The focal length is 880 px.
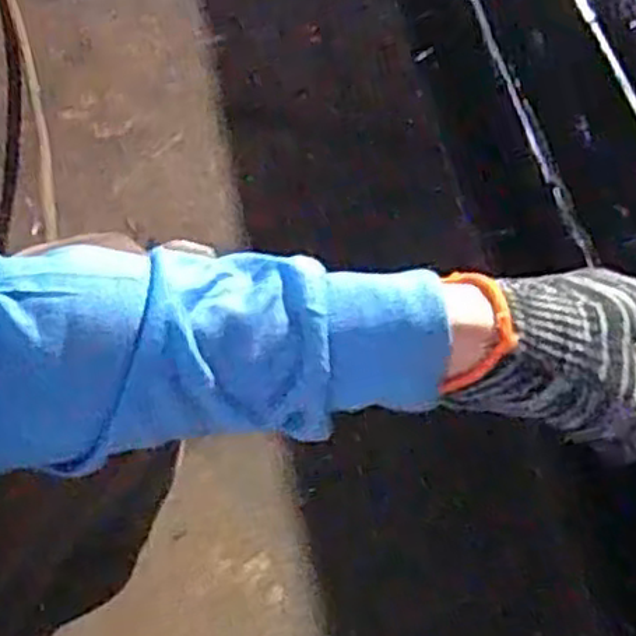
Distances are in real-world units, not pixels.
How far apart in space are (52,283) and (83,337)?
0.025 meters

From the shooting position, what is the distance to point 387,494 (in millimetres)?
857

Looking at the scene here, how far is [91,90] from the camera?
3.567 ft

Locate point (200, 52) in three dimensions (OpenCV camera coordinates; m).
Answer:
(-0.159, -0.359, 1.154)

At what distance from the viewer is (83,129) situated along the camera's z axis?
3.483 feet

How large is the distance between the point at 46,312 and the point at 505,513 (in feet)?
1.962

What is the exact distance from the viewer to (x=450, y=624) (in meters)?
0.818

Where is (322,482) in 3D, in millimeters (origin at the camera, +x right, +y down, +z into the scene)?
(-1, 155, 869)

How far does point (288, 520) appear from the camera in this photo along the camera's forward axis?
86.2 cm

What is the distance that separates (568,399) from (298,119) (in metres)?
0.775

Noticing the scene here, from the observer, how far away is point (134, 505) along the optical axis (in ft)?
1.638

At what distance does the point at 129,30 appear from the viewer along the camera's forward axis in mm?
1165

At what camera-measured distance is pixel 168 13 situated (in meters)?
1.196

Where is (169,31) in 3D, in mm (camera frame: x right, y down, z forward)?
(-205, -397, 1175)

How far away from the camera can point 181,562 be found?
32.70 inches

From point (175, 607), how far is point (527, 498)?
326mm

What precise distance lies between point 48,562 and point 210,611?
0.359 m

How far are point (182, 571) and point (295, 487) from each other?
13.3 cm
